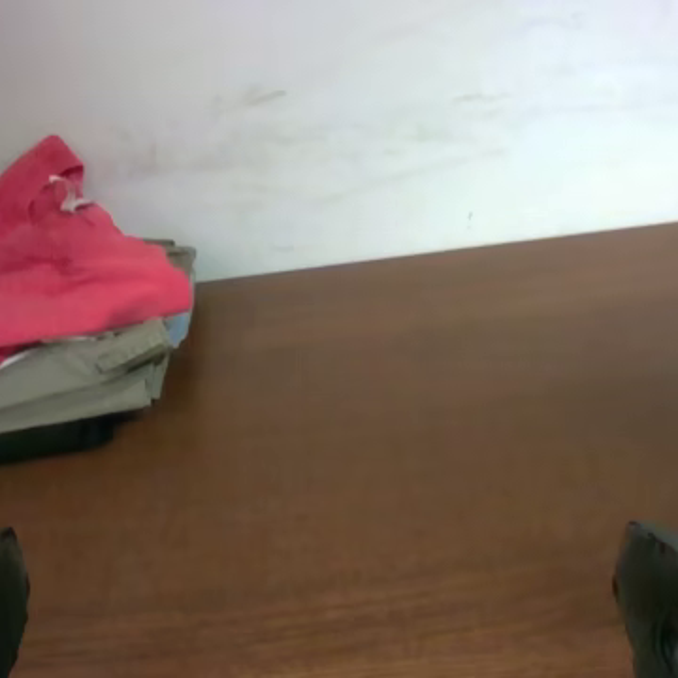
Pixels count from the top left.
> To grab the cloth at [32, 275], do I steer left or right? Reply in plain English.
Hmm, left.
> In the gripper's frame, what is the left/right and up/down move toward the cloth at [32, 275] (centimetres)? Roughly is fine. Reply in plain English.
Move 22 cm to the left and 8 cm down.
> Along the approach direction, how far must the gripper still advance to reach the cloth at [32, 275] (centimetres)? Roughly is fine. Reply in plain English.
It's 35 cm.
